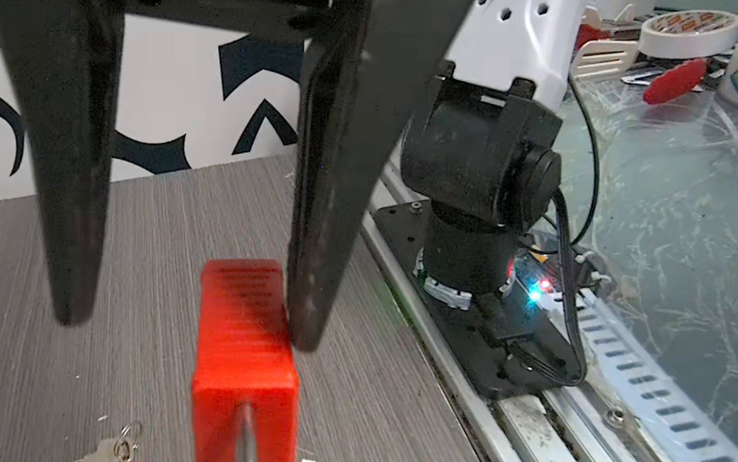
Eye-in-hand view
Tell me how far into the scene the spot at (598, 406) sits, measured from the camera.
It's roughly 364 mm from the lens.

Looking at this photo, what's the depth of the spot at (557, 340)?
Looks like 393 mm.

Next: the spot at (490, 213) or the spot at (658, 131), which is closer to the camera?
Looks like the spot at (490, 213).

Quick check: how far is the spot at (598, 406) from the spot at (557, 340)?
My estimate is 46 mm.

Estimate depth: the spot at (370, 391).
Close to 361 mm.

